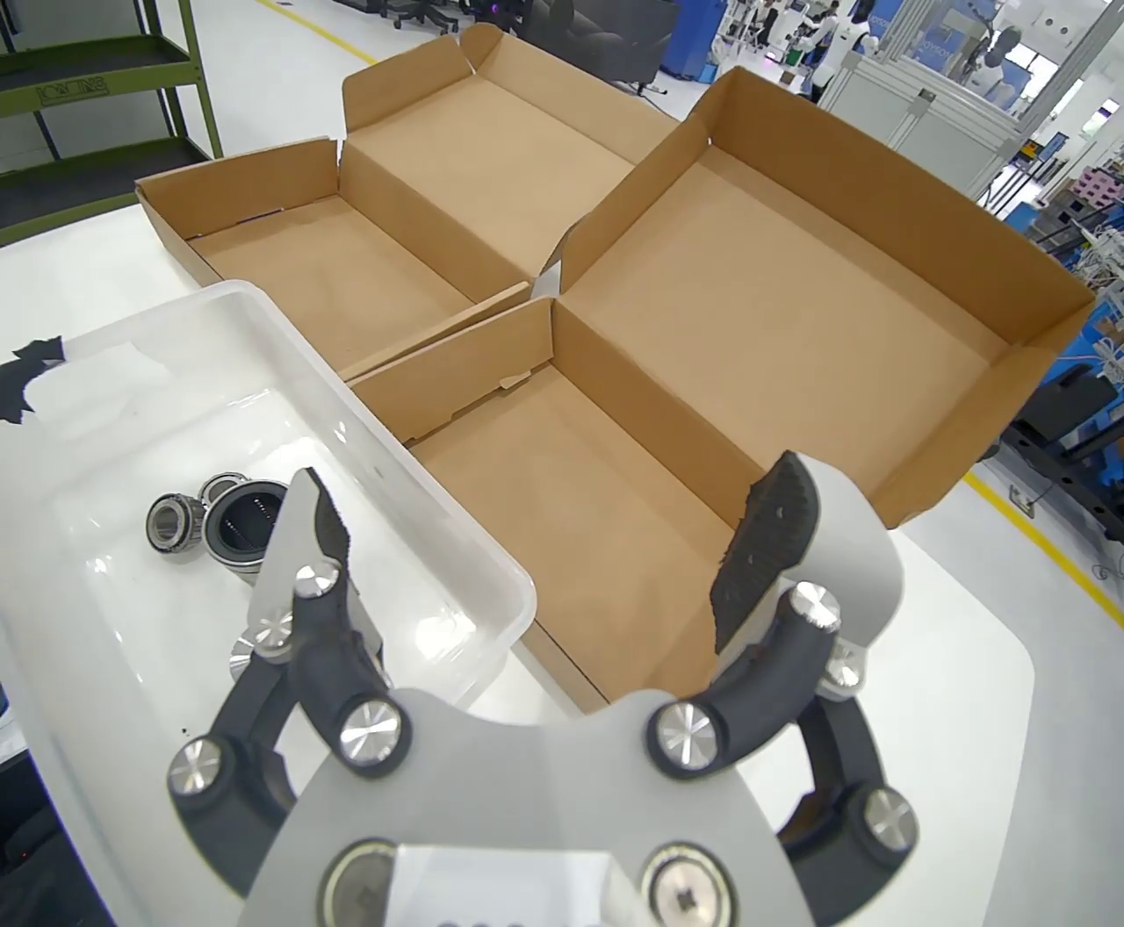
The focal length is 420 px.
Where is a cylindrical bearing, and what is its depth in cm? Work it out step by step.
Pixel: (173, 526)
Edge pixels: (175, 493), (175, 552)
Span in pixels = 552 - 493 = 59 px
Real span ≈ 3.7 cm
Distance = focal length · real span / span in pixels = 420 · 3.7 / 59 = 26.3 cm
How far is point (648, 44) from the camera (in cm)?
254.2
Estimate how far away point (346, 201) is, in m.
0.49
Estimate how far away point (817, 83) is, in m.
3.21
